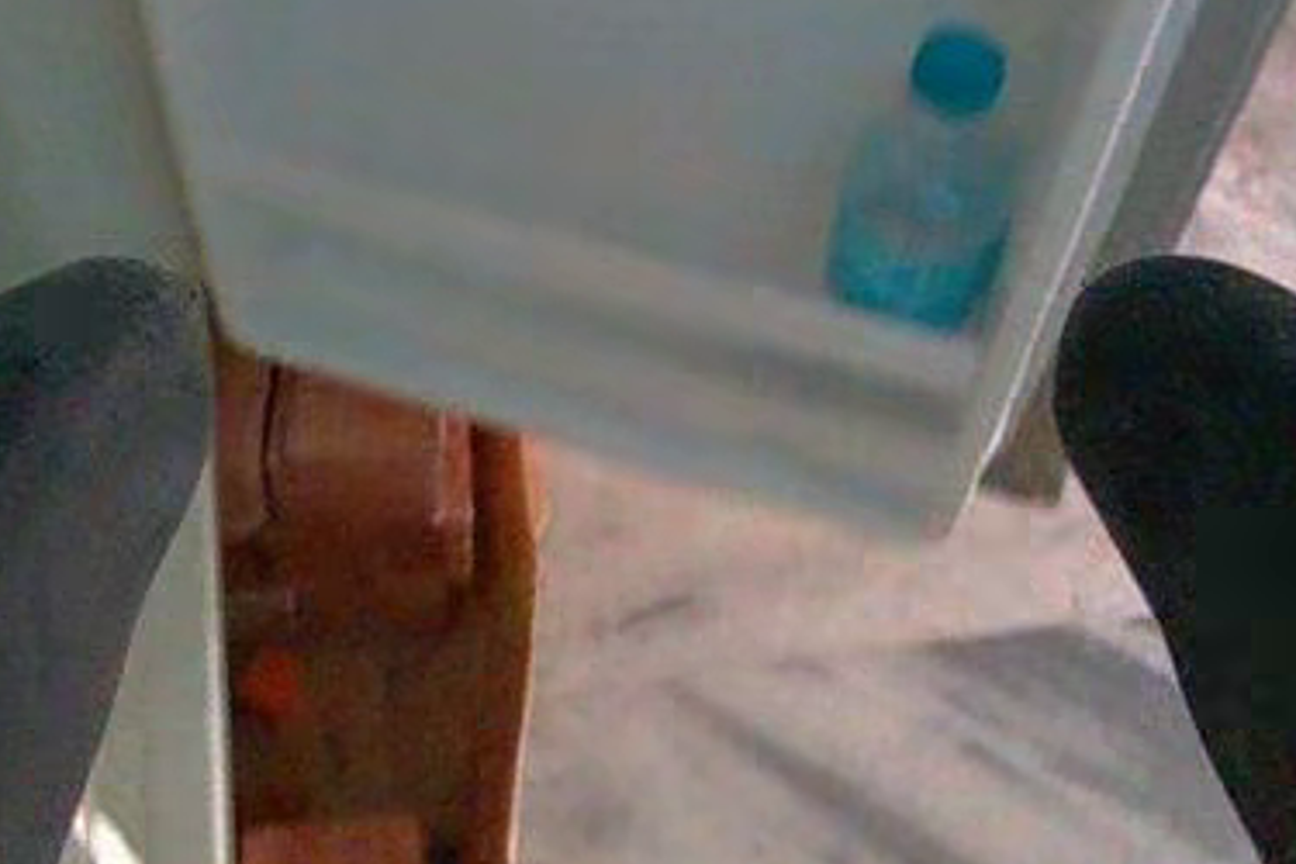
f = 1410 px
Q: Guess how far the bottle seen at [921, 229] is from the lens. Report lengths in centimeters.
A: approximately 46.7 cm
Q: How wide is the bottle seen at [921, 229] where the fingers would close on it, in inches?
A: approximately 2.0 in
